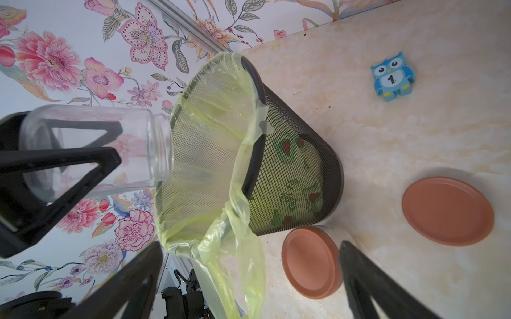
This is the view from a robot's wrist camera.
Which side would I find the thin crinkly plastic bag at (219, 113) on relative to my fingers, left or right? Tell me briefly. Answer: Left!
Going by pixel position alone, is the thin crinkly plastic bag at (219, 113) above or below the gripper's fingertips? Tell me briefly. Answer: The thin crinkly plastic bag at (219, 113) appears above the gripper's fingertips in the photo.
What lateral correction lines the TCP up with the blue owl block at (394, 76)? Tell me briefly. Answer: 24.5 cm right, approximately.
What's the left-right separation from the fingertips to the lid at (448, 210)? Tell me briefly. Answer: Looks like 25.3 cm right.
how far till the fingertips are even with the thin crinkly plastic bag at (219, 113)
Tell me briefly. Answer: About 24.5 cm, forward only.
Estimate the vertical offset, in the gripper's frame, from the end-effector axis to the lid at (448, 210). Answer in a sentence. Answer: You'd move 7.6 cm down.
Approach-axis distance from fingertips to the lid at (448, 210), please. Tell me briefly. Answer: Still 11.3 cm.
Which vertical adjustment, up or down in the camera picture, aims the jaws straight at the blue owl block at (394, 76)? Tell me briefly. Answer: Direction: up.
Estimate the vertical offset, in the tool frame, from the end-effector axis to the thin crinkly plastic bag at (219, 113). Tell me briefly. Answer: Target offset 0.6 cm up.
